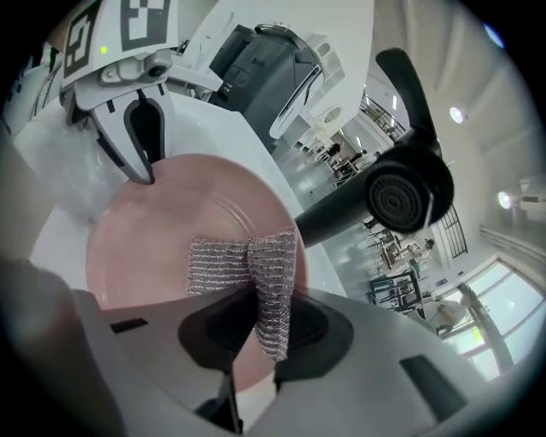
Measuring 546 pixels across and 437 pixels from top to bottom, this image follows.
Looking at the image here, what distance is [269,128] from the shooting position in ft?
3.305

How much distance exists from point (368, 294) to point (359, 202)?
2312 mm

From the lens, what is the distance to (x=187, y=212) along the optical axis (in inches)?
5.15

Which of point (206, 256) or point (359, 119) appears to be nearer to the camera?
point (206, 256)

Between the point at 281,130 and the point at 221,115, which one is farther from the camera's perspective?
the point at 281,130

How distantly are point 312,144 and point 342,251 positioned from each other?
302.0 cm

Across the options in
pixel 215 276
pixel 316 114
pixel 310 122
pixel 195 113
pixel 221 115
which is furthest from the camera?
pixel 316 114

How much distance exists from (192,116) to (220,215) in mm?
233

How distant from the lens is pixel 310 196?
1.696m

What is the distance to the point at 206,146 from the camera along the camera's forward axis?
7.20 inches

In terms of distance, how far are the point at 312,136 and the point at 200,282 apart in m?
3.358

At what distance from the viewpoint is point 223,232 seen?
0.127 m

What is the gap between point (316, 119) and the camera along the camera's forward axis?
2.432 metres

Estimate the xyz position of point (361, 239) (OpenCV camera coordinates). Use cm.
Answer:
(214.9, 45.7, 266.5)

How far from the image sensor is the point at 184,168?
119 millimetres

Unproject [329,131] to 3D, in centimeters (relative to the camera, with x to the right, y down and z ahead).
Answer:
(166.9, -252.5, 301.9)

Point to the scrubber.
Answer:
(269, 273)

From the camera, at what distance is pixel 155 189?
0.118m
